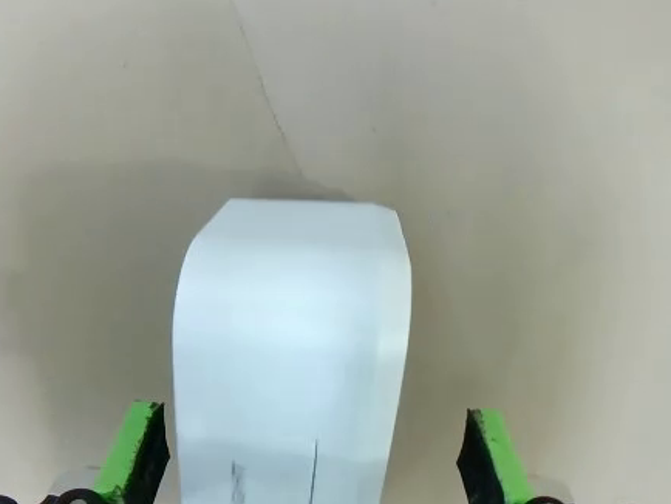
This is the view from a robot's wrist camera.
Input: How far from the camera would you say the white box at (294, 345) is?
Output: ~110 mm
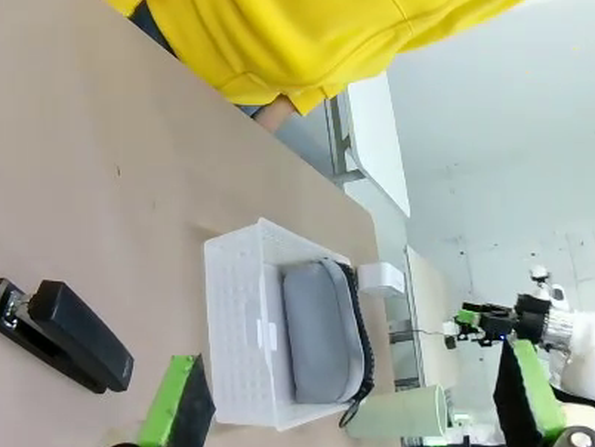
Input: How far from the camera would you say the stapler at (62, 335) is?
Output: ~307 mm
